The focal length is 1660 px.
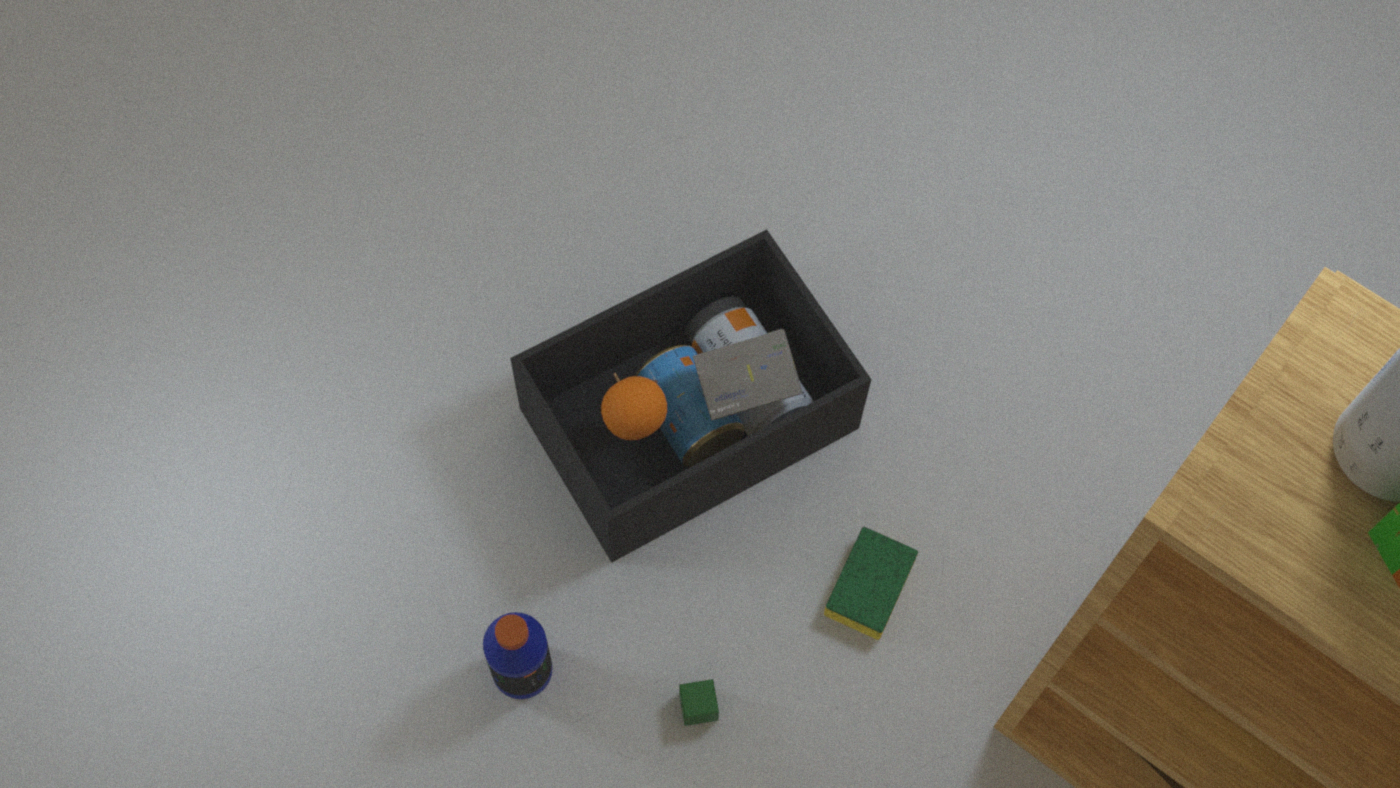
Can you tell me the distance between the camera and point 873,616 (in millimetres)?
1637

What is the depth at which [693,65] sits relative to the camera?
6.412ft

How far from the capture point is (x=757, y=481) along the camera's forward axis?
1.72m

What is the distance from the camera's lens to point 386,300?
181.2 centimetres

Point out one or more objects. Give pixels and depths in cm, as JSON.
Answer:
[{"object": "sponge", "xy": [870, 583], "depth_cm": 165.2}, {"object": "bottle", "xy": [518, 655], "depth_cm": 153.3}]

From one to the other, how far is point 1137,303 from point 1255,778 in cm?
60.1

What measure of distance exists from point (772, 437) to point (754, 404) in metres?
0.04

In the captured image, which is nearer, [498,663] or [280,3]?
[498,663]

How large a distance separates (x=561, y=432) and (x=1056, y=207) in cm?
64.9

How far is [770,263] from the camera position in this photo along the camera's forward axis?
173.6 centimetres

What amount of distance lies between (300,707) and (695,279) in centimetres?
58.0

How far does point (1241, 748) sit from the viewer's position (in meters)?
1.42

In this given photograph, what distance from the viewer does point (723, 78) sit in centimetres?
194.7

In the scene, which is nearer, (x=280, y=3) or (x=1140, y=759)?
(x=1140, y=759)

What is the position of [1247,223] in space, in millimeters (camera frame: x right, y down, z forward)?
(619, -193, 1875)

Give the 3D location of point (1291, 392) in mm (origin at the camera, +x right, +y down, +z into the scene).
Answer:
(411, -1, 1151)

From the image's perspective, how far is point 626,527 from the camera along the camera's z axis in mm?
1623
